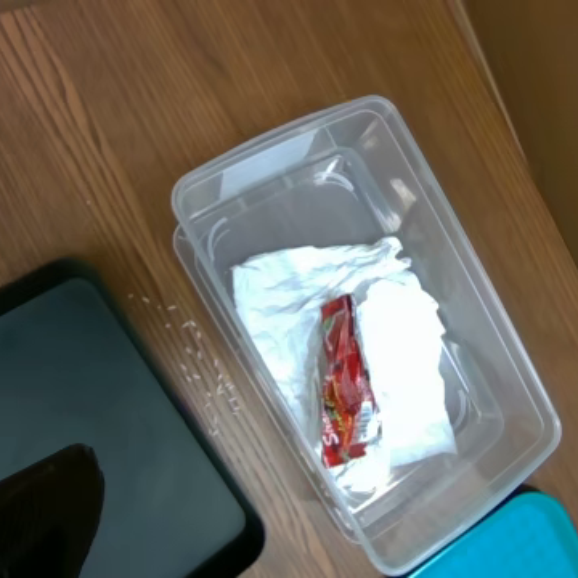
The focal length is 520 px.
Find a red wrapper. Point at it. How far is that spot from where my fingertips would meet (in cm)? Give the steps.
Where the fingertips would meet: at (348, 475), depth ≈ 9.5 cm
Red wrapper: at (349, 403), depth ≈ 41.3 cm
Forward = object depth − fingertip depth = 41.3 − 9.5 = 31.8 cm
Right of the fingertips ≈ -0.3 cm
Down from the fingertips ≈ 5.6 cm
Total distance = √(forward² + right² + down²) = √(31.8² + (-0.3)² + 5.6²) = 32.3 cm
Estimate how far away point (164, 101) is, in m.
0.443
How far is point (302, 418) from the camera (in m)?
0.431
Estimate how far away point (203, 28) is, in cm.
46.0
